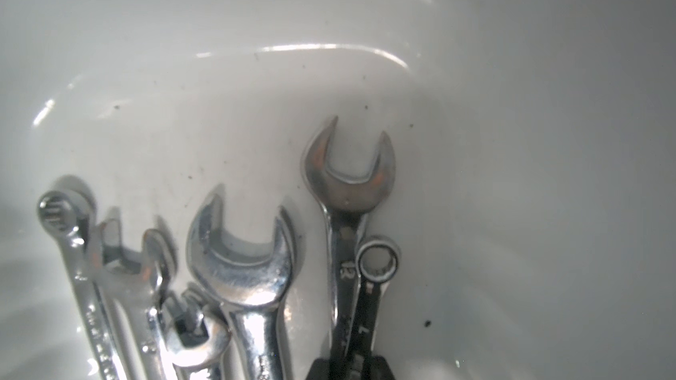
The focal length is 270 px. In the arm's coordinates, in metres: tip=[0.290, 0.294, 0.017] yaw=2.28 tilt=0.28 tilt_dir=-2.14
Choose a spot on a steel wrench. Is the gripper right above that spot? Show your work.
Steel wrench: pixel (375, 278)
Spot straight below the gripper: (343, 367)
Offset right in the image ≈ 0.010 m
Offset up in the image ≈ 0.032 m
Image right, in the arm's axes = (cos(yaw), sin(yaw)) = (cos(2.28), sin(2.28)) = (-0.651, 0.759)
Image up, in the arm's axes = (-sin(yaw), cos(yaw)) = (-0.759, -0.651)
Move = offset right × image right + offset up × image up = 0.010 × (-0.651, 0.759) + 0.032 × (-0.759, -0.651) = (-0.031, -0.013) m
Goal = tip + move = (0.290, 0.294) + (-0.031, -0.013) = (0.259, 0.281) m
Length of the move = √((-0.031)² + (-0.013)²) = 0.034 m
Lined up (within 0.02 m)? 0.034 ≥ 0.02, so no
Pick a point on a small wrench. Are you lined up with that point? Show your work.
Small wrench: pixel (196, 337)
Spot straight below the gripper: (343, 367)
Offset right in the image ≈ -0.052 m
Offset up in the image ≈ 0.009 m
Image right, in the arm's axes = (cos(yaw), sin(yaw)) = (cos(2.28), sin(2.28)) = (-0.651, 0.759)
Image up, in the arm's axes = (-sin(yaw), cos(yaw)) = (-0.759, -0.651)
Move = offset right × image right + offset up × image up = -0.052 × (-0.651, 0.759) + 0.009 × (-0.759, -0.651) = (0.027, -0.045) m
Goal = tip + move = (0.290, 0.294) + (0.027, -0.045) = (0.317, 0.249) m
Length of the move = √(0.027² + (-0.045)²) = 0.052 m
Lined up (within 0.02 m)? 0.052 ≥ 0.02, so no
